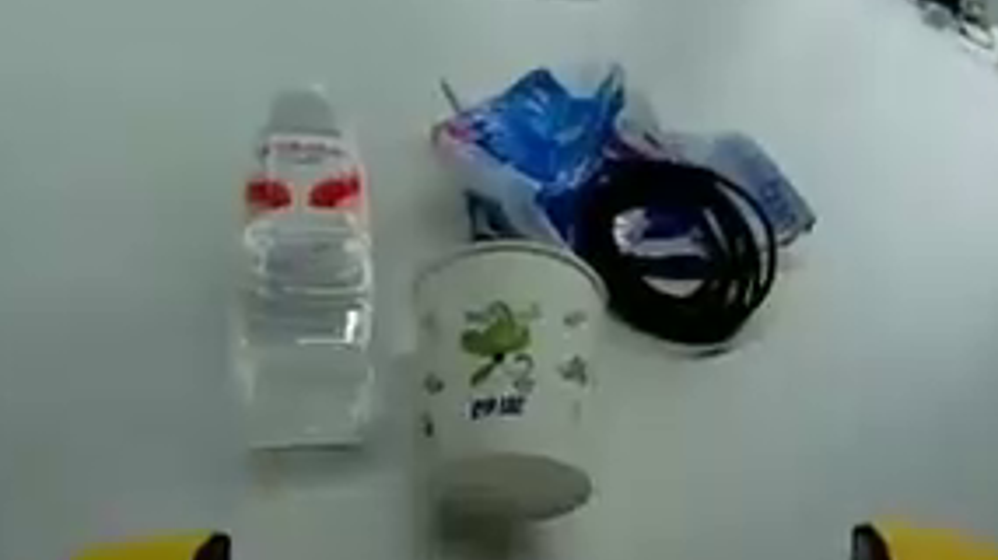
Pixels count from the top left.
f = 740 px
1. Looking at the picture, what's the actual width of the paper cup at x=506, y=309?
The width across the paper cup at x=506, y=309 works out to 2.3 in.
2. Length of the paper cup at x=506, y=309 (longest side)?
The span of the paper cup at x=506, y=309 along its longest direction is 3.8 in.
